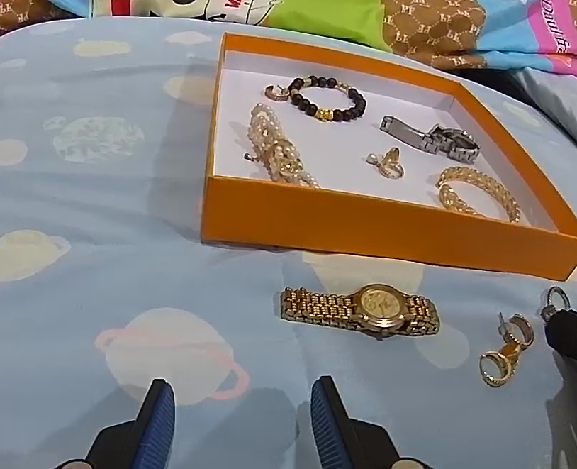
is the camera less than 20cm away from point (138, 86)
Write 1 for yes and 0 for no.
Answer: 0
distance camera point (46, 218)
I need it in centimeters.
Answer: 16.9
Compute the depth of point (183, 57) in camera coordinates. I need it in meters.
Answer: 0.330
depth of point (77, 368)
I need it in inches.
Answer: 4.9
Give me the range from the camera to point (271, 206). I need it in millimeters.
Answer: 167
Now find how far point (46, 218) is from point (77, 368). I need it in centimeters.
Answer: 7.8
